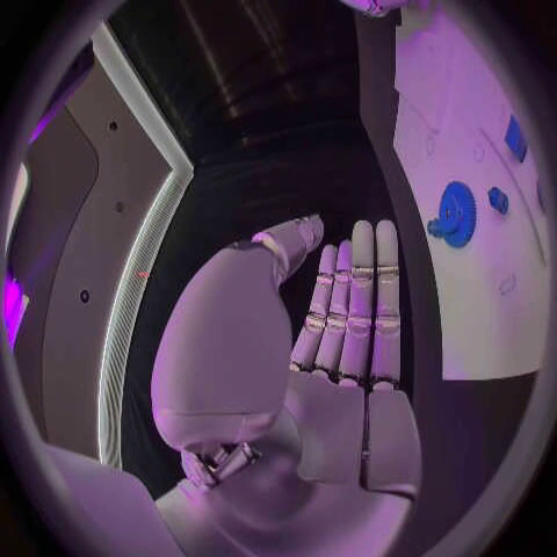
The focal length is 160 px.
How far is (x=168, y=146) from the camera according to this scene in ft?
3.167

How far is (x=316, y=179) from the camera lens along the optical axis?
2.414ft

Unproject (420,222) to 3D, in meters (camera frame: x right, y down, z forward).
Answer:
(0.241, -0.080, 0.205)

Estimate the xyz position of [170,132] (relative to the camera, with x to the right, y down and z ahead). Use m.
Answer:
(-0.924, -0.982, 0.911)

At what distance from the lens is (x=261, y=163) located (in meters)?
0.916

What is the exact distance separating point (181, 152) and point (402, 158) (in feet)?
5.241

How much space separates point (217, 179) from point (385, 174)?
3.677 ft

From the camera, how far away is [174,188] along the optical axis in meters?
1.181

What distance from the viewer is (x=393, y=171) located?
278 mm

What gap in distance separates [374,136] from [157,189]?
1.593 metres

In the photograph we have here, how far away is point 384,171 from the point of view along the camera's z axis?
32.8cm

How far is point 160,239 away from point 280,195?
3.912 ft

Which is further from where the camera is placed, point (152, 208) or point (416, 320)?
point (152, 208)

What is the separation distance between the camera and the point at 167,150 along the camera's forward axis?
97.3cm

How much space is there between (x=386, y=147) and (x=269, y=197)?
2.034ft

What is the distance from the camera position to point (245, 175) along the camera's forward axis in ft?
3.091

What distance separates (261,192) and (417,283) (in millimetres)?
818

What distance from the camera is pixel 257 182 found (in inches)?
34.72

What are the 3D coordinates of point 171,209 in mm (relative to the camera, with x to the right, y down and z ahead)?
(-1021, -526, 1218)
